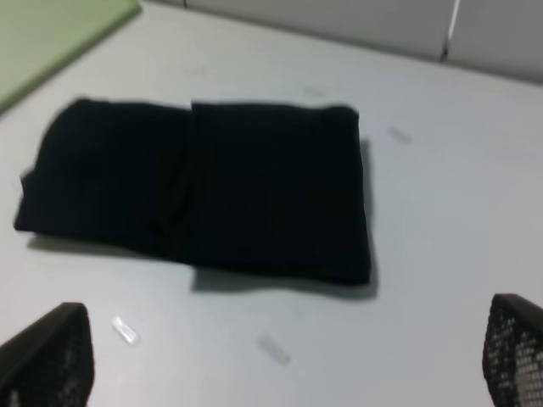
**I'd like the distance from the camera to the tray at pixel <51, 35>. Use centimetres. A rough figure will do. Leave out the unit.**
75

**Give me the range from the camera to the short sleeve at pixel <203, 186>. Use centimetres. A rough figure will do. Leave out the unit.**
49

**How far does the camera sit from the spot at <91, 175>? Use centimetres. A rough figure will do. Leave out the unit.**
50

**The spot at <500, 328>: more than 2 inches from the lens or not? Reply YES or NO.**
YES.

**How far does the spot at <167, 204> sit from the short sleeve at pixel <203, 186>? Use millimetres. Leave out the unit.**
38

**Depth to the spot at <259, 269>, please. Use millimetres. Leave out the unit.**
447

